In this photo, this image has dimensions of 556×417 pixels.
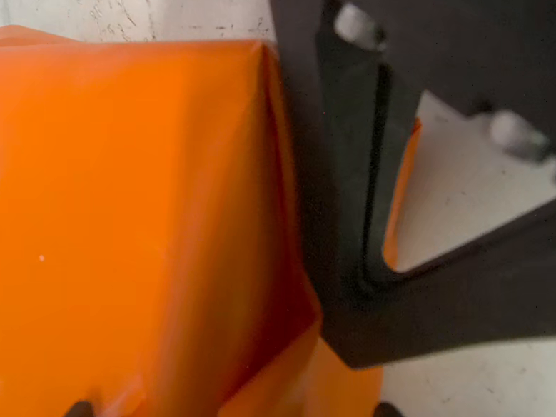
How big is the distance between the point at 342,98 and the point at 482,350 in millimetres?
90

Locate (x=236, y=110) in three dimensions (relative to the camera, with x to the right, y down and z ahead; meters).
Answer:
(-0.008, -0.017, 0.085)

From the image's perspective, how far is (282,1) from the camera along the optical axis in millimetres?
64

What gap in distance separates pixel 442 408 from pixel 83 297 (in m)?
0.099

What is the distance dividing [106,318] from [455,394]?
0.313 feet

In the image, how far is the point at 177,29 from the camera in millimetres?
202

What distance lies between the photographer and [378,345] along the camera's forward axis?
9.1cm

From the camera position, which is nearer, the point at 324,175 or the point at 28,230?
the point at 324,175

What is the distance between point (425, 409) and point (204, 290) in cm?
8.7

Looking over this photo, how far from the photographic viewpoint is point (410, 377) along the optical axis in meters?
0.143

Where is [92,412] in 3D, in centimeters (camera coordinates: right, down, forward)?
(-3.5, 3.5, 9.2)

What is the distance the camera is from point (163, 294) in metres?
0.082

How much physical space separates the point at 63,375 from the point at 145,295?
27 mm

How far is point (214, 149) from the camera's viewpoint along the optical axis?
0.274 ft

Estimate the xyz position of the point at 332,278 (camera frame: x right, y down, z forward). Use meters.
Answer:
(0.009, 0.012, 0.092)

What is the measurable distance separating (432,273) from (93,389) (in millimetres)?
63

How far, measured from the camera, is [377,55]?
7.3 centimetres

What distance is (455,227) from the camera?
138 mm

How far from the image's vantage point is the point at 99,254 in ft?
0.303

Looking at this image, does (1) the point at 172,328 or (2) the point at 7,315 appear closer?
(1) the point at 172,328
